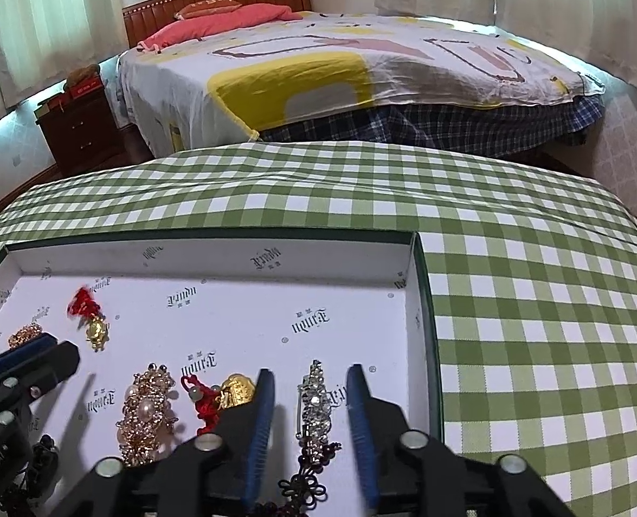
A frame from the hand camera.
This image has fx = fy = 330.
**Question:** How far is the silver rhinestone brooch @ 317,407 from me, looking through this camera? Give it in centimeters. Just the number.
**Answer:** 12.8

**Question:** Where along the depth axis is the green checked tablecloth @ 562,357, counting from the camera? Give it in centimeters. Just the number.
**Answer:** 13.7

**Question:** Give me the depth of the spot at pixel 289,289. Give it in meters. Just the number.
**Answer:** 0.179

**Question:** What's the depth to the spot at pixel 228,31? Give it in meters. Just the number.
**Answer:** 1.479

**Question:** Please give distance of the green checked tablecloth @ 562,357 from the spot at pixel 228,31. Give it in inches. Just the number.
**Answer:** 78.1

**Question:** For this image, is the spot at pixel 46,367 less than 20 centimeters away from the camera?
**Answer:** yes

